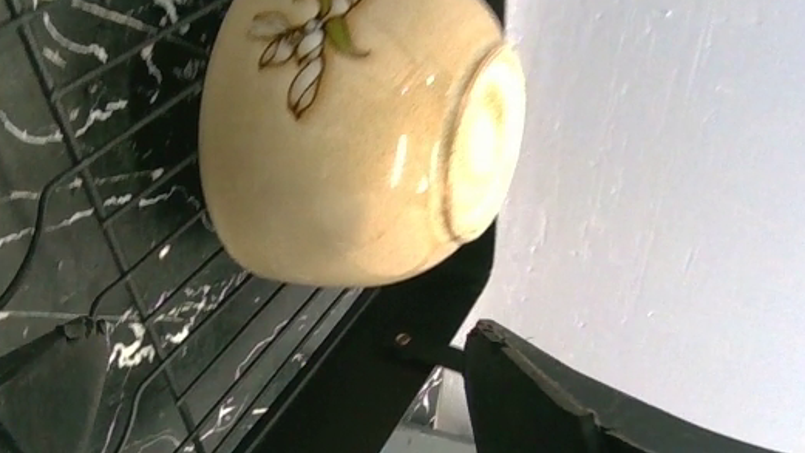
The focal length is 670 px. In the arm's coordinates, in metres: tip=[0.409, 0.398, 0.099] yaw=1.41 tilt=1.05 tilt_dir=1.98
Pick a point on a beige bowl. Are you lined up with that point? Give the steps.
Beige bowl: at (360, 105)
Spot straight below the gripper: (53, 256)
Gap right in the picture ≈ 0.047 m
Gap up in the picture ≈ 0.042 m
Picture right, in the arm's axes = (cos(yaw), sin(yaw)) = (cos(1.41), sin(1.41)) = (0.160, 0.987)
Picture up, in the arm's axes = (-sin(yaw), cos(yaw)) = (-0.987, 0.160)
Move = gap right × picture right + gap up × picture up = 0.047 × (0.160, 0.987) + 0.042 × (-0.987, 0.160) = (-0.034, 0.053) m
Goal = tip + move = (0.409, 0.398) + (-0.034, 0.053) = (0.375, 0.451) m
Length of the move = √((-0.034)² + 0.053²) = 0.063 m
Lined up (within 0.02 m)? 0.063 ≥ 0.02, so no
